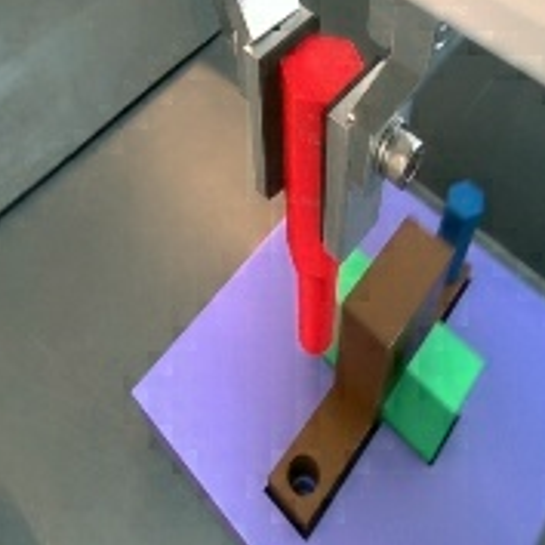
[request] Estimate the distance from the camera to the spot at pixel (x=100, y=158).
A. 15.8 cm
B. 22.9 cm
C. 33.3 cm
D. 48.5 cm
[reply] D. 48.5 cm
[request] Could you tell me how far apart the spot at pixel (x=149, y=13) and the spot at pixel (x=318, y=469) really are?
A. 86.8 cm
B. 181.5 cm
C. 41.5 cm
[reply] C. 41.5 cm
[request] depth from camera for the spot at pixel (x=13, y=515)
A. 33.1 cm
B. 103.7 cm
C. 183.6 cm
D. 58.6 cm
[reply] A. 33.1 cm
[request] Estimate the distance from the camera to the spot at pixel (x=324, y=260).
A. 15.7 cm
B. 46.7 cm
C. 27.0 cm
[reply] A. 15.7 cm
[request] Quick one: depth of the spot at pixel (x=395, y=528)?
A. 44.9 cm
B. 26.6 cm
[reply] B. 26.6 cm
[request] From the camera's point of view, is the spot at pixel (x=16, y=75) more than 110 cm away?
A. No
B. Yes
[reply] A. No
